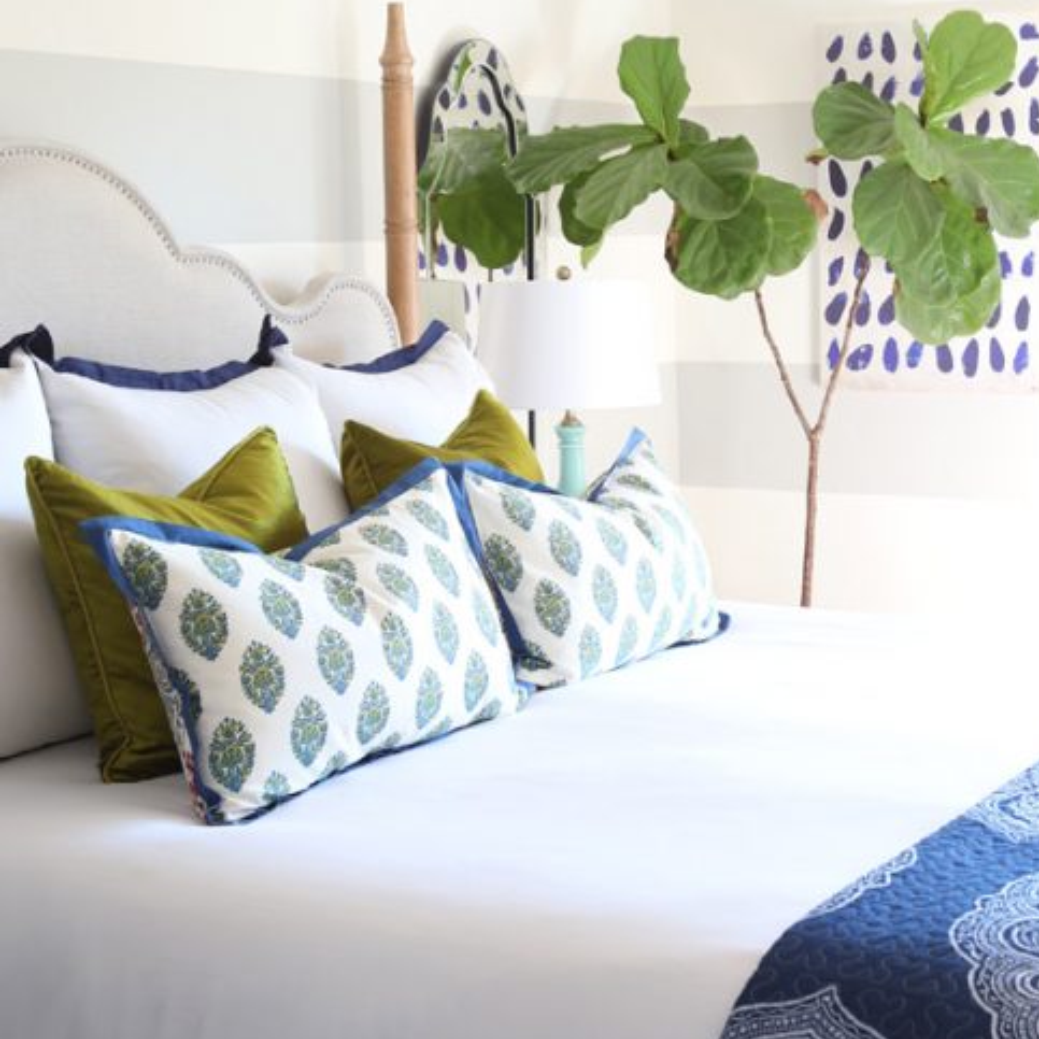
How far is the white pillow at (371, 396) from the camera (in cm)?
367.0
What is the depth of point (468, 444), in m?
3.407
